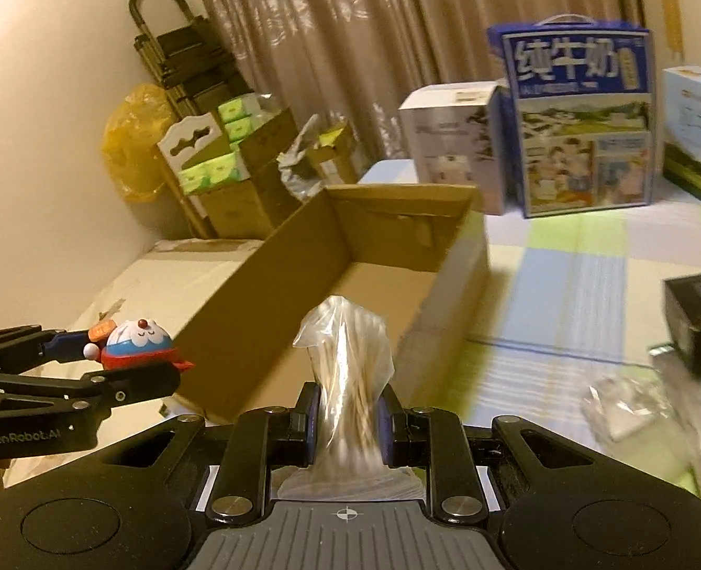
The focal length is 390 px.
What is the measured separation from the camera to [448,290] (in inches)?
13.11

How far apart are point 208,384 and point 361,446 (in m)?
0.318

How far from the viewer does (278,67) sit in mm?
1667

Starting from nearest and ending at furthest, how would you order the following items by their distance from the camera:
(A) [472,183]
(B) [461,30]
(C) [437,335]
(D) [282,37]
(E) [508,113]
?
1. (C) [437,335]
2. (E) [508,113]
3. (A) [472,183]
4. (B) [461,30]
5. (D) [282,37]

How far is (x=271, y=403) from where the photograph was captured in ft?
1.367

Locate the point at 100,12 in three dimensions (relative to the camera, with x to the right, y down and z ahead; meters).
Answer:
(-1.108, -1.231, 1.155)

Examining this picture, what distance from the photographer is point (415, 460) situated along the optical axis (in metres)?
0.090

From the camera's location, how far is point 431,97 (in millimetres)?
524

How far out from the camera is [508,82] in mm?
417

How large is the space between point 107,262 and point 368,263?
55.09 inches

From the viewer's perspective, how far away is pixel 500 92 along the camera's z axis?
1.568 ft

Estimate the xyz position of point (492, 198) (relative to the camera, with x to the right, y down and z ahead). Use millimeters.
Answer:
(214, -131, 554)

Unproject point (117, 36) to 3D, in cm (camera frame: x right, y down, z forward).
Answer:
(-104.6, -113.3, 126.7)

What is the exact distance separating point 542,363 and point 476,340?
79 millimetres

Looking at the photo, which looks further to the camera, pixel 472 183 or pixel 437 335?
pixel 472 183

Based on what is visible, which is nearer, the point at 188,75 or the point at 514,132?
the point at 514,132

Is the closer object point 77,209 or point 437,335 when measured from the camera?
point 437,335

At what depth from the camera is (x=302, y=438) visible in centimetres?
8.7

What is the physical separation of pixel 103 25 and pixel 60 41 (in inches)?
8.93

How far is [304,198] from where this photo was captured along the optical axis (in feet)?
4.139

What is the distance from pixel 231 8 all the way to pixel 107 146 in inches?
37.62

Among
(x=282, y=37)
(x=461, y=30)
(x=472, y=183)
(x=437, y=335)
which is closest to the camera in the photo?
(x=437, y=335)

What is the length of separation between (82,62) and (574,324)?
6.153ft
